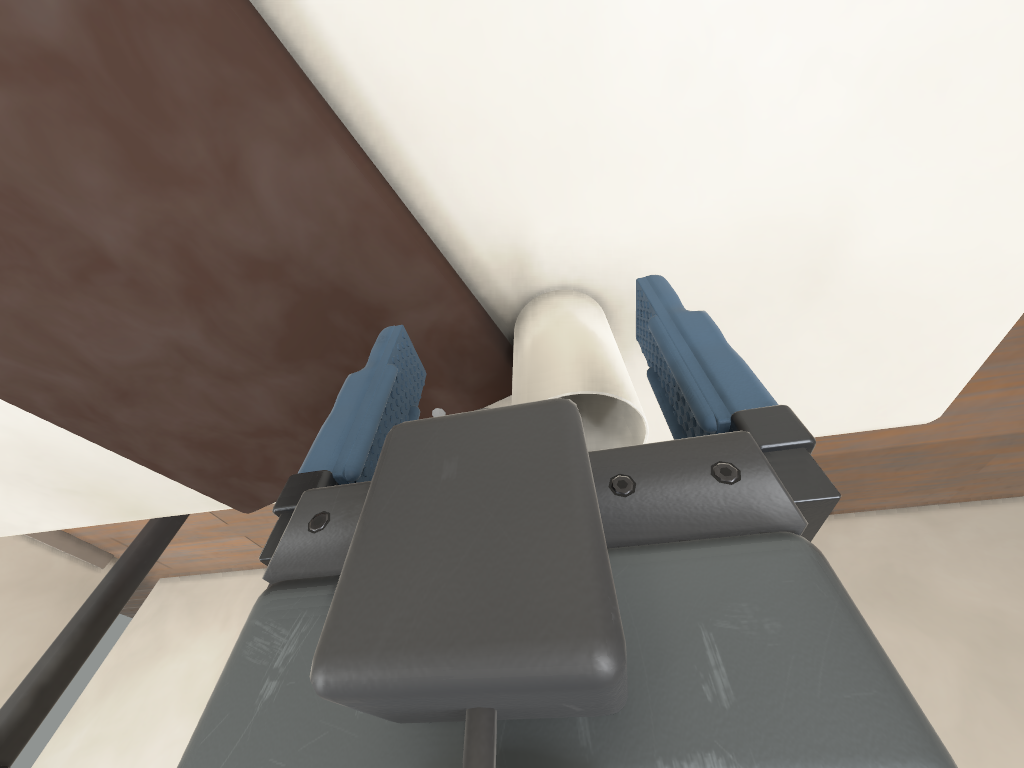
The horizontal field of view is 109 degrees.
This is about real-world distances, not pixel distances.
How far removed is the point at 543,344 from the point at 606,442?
0.226 ft

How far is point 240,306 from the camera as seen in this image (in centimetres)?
22.7

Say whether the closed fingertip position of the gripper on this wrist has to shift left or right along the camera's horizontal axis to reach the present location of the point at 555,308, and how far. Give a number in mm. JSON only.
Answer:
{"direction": "right", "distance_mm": 22}

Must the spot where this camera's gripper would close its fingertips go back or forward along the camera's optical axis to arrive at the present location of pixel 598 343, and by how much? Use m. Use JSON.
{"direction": "forward", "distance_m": 0.036}

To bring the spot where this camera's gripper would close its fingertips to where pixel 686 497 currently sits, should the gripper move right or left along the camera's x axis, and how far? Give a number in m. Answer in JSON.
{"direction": "right", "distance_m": 0.026}

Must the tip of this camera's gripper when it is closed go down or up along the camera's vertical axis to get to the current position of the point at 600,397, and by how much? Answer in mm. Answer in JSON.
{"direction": "down", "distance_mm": 31}

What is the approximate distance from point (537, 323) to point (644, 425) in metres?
0.083

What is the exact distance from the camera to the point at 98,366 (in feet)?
0.848

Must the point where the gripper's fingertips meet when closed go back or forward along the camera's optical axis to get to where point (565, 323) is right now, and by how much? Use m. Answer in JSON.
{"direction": "forward", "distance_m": 0.048}

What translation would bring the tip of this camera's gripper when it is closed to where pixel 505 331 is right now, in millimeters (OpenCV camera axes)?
(-8, -14, 103)

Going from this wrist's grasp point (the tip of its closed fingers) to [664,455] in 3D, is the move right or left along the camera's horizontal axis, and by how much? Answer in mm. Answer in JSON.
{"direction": "right", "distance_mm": 25}

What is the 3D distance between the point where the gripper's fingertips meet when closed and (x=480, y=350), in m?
0.095

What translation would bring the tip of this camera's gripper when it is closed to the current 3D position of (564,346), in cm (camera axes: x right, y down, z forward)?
(2.3, 0.4, 3.2)

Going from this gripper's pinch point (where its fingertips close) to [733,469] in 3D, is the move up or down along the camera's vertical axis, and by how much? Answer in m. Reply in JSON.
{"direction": "down", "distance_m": 0.038}

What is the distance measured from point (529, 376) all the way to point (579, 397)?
74 millimetres

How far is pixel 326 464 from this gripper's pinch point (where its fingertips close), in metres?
0.090

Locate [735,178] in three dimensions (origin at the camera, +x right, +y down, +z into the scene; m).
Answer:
(0.118, -0.109, 0.195)

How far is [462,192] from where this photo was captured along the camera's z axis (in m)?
0.200

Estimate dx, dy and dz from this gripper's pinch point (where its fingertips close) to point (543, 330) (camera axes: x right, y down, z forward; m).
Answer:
(0.014, -0.007, 0.049)

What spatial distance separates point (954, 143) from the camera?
18.4cm
